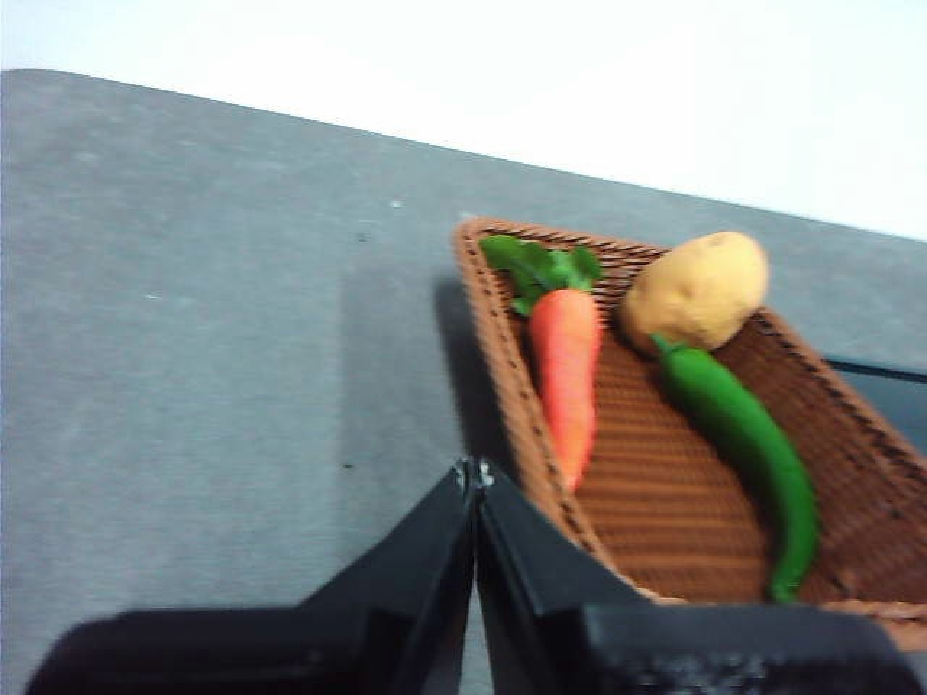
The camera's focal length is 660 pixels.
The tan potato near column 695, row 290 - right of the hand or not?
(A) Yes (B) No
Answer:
(A) Yes
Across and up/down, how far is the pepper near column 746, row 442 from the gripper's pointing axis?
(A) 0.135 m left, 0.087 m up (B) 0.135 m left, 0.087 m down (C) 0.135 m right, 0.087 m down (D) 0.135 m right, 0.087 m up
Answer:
(C) 0.135 m right, 0.087 m down
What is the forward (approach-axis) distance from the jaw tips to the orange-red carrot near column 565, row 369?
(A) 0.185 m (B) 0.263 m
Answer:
(A) 0.185 m
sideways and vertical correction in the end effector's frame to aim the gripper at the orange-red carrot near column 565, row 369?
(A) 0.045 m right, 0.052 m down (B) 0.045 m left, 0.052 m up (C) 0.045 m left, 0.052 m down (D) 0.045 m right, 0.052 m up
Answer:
(A) 0.045 m right, 0.052 m down
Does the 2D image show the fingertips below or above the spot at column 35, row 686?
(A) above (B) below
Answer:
(A) above
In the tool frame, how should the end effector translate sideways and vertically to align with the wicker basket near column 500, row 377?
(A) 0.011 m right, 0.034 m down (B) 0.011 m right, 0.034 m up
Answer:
(A) 0.011 m right, 0.034 m down
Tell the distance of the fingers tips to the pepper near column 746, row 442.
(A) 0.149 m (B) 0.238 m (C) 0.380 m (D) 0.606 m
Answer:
(B) 0.238 m
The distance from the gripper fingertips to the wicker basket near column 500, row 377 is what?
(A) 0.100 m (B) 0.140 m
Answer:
(B) 0.140 m
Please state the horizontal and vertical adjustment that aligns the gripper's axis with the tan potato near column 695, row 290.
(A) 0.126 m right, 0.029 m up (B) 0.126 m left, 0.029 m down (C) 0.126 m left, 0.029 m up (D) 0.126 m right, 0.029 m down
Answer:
(D) 0.126 m right, 0.029 m down
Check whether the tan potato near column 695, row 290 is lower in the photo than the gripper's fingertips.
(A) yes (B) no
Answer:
(B) no
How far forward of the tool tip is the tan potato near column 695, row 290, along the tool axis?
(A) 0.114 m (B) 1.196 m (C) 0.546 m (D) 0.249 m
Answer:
(D) 0.249 m
